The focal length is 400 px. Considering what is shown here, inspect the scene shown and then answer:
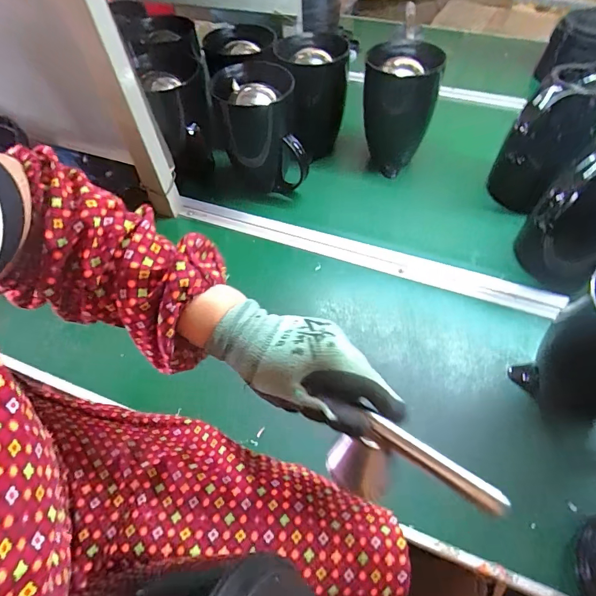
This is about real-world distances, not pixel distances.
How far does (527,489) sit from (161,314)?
432mm

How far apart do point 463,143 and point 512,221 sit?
21.1 cm

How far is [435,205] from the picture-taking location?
70.6 cm

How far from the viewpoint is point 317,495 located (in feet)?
1.17

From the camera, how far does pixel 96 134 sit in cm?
65.0

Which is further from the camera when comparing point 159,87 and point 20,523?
point 159,87

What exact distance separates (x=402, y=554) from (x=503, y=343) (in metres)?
0.32

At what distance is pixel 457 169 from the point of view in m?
0.74

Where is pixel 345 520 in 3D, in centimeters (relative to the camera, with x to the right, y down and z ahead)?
(4.1, 18.9, 33.9)

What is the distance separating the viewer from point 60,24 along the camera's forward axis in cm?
49.9

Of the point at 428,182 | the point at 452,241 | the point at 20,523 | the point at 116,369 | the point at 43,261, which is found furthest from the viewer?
the point at 428,182

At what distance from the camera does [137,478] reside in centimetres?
34.7

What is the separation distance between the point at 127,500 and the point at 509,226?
655 mm

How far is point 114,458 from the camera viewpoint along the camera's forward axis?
36.7 centimetres

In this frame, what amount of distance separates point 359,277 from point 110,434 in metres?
0.39

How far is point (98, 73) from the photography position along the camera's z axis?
0.54 meters

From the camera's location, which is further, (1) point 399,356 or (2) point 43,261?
(1) point 399,356

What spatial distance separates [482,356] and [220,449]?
1.170 ft

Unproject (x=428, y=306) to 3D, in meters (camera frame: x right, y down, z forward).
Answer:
(0.191, 0.013, 0.573)

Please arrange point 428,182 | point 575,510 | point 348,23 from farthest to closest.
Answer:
point 348,23
point 428,182
point 575,510

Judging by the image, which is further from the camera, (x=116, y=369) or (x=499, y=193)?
(x=499, y=193)

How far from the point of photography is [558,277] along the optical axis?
596mm

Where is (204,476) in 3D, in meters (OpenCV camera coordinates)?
(-0.082, 0.157, 0.352)
